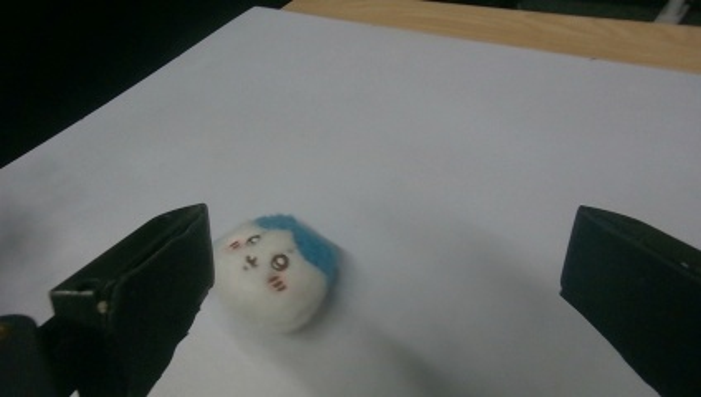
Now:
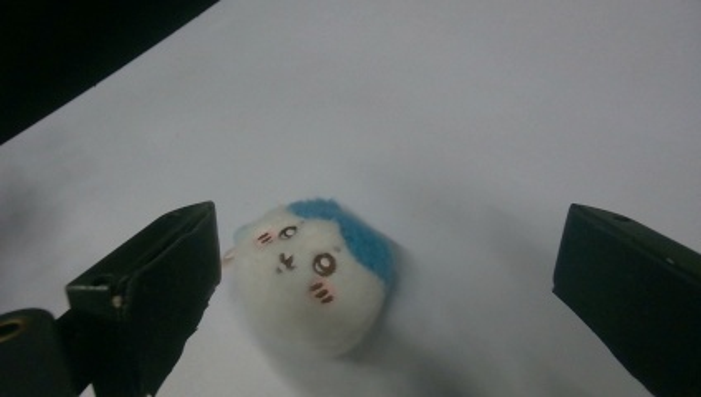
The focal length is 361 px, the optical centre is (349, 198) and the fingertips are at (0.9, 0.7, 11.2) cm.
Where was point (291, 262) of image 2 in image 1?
[254, 262]
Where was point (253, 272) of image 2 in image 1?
[226, 269]
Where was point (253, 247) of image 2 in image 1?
[226, 251]
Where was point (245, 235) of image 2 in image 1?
[220, 243]
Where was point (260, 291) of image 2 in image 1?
[231, 284]
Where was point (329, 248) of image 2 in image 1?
[284, 251]
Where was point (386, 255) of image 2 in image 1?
[328, 255]
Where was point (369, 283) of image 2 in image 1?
[314, 276]
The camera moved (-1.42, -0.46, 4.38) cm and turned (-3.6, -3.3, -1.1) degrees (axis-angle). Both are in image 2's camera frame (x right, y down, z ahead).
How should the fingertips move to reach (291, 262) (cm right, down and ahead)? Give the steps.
Match in image 1: (254, 262)
Lens distortion: small
With the camera's turn undone = (254, 262) rotated by (3.6, 3.3, 1.1) degrees = (276, 237)
Shift in y = 237 - 262 = -25 px
Pixels from centre = 237 - 198 = 39 px
Depth = (focal length * move down - pixels from centre * move ahead) / shift = (361 * (-0.46) - 39 * 4.38) / (-25) = (-166.06 - 170.82) / (-25) = -336.88 / (-25) = 13.5 cm
Right of the camera = (x - centre x) * depth / focal length = (291 - 349) * 13.5 / 361 = -2.2 cm
Down from the camera = (y - centre y) * depth / focal length = (262 - 198) * 13.5 / 361 = 2.4 cm
From the fingertips = (right, down, depth) - fingertips = (-2.2, 2.4, 13.5) - (0.9, 0.7, 11.2) = (-3.1, 1.7, 2.3) cm
If I closed now, would that point be between the fingertips? no
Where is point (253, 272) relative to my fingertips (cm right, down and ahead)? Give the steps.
Match in image 1: (226, 269)
Lens distortion: small
With the camera's turn undone = (226, 269) rotated by (3.6, 3.3, 1.1) degrees = (249, 243)
Shift in y = 243 - 272 = -29 px
Pixels from centre = 243 - 198 = 45 px
Depth = (focal length * move down - pixels from centre * move ahead) / shift = (361 * (-0.46) - 45 * 4.38) / (-29) = (-166.06 - 197.1) / (-29) = -363.16 / (-29) = 12.5 cm
Right of the camera = (x - centre x) * depth / focal length = (253 - 349) * 12.5 / 361 = -3.3 cm
Down from the camera = (y - centre y) * depth / focal length = (272 - 198) * 12.5 / 361 = 2.6 cm
From the fingertips = (right, down, depth) - fingertips = (-3.3, 2.6, 12.5) - (0.9, 0.7, 11.2) = (-4.2, 1.9, 1.3) cm
If I closed now, would that point be between the fingertips? no
